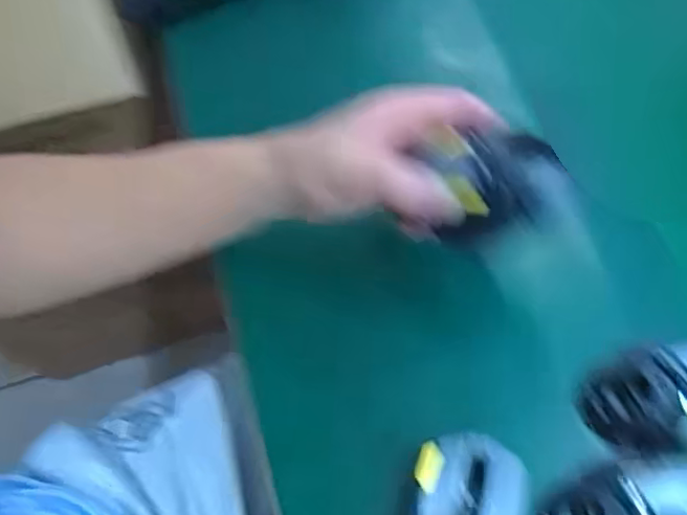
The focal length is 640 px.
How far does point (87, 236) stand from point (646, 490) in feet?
1.21

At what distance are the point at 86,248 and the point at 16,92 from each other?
0.793ft

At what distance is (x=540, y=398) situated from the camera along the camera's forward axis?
38.4 cm

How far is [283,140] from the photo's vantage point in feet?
1.31

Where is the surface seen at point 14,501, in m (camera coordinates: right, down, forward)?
(-0.210, 0.162, 0.451)

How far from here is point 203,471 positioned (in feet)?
1.72

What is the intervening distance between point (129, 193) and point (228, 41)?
0.23 metres

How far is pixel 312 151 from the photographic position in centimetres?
38.4

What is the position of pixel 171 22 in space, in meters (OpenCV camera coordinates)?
(-0.136, -0.192, 0.605)

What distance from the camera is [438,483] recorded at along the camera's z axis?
343 mm

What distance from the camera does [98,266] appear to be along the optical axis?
0.45 meters

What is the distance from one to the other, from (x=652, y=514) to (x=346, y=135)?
0.878 feet

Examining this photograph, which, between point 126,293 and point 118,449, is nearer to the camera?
point 118,449

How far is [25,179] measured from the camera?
444 millimetres

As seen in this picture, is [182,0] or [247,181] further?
[182,0]

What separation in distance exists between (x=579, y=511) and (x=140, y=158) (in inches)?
13.18

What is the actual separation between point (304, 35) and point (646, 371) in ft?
1.37

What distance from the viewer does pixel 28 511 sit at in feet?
1.46

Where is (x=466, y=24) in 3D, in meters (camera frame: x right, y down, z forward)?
(0.127, -0.228, 0.661)

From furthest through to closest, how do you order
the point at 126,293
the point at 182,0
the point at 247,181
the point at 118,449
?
the point at 126,293
the point at 182,0
the point at 118,449
the point at 247,181

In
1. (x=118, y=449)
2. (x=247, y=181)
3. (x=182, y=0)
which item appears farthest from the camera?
(x=182, y=0)

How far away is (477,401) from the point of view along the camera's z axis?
39.1 cm
